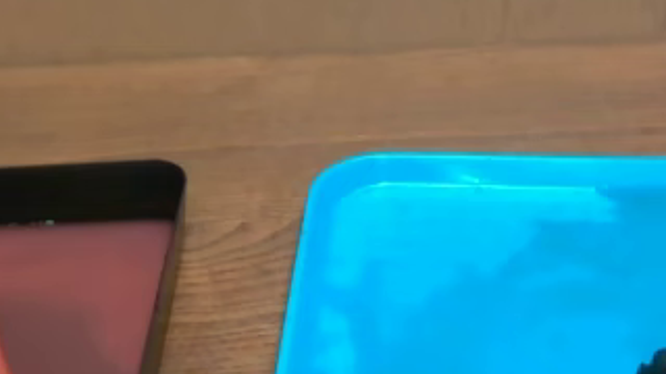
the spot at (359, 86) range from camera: 55.3cm
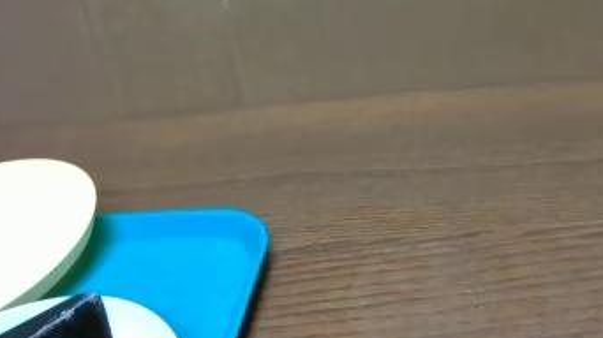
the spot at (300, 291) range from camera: 37.6cm
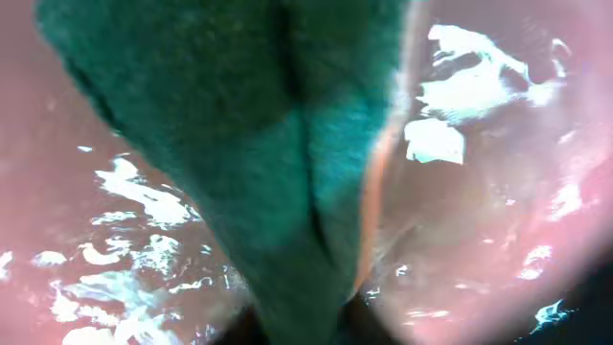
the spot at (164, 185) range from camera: 7.2cm
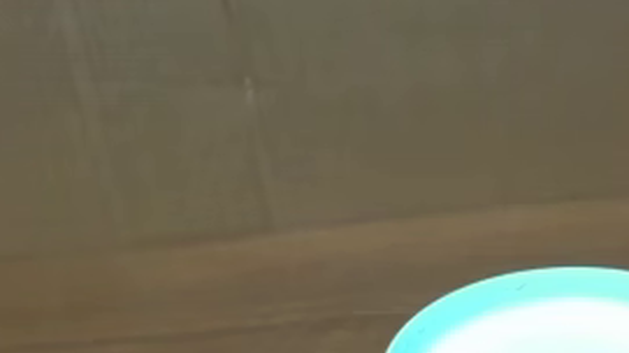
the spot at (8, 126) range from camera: 67.0cm
